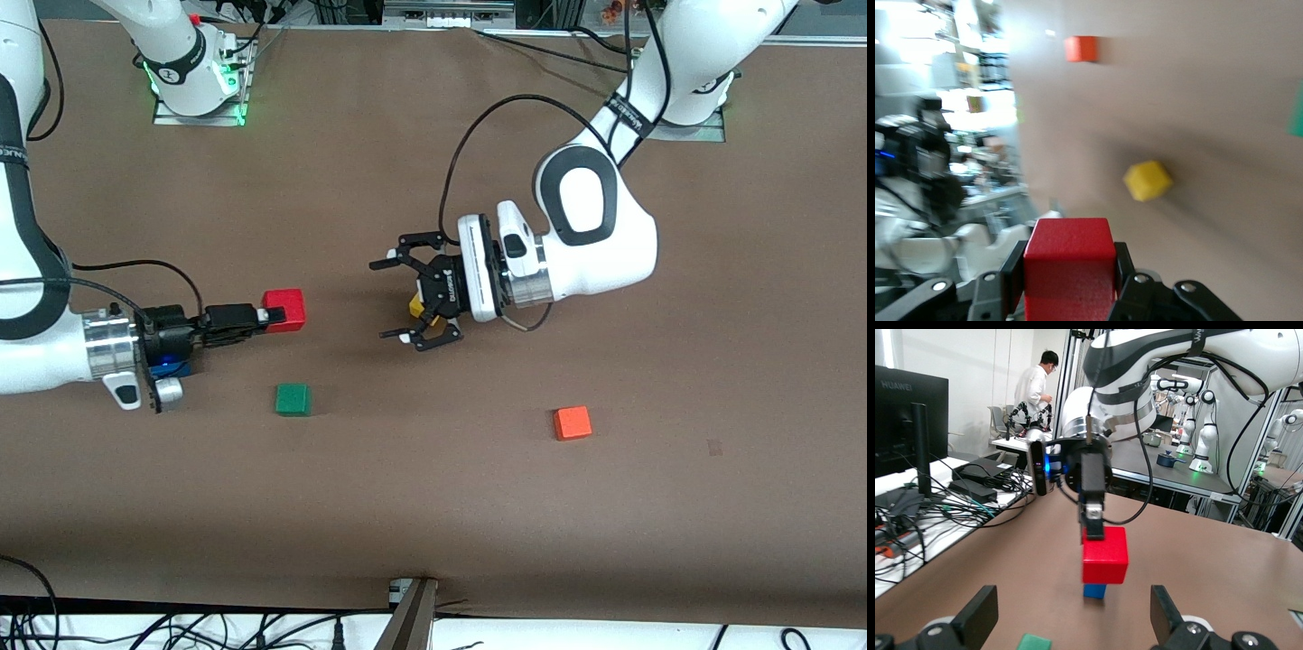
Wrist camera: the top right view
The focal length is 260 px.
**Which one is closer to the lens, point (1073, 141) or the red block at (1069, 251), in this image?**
the red block at (1069, 251)

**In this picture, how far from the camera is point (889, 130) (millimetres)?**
around 360 millimetres

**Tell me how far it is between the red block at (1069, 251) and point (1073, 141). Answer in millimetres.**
around 657 millimetres

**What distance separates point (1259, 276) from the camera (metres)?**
around 0.338 metres

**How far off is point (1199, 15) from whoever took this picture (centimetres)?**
around 33.6 centimetres

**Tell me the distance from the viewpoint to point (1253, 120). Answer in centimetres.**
around 30.2 centimetres

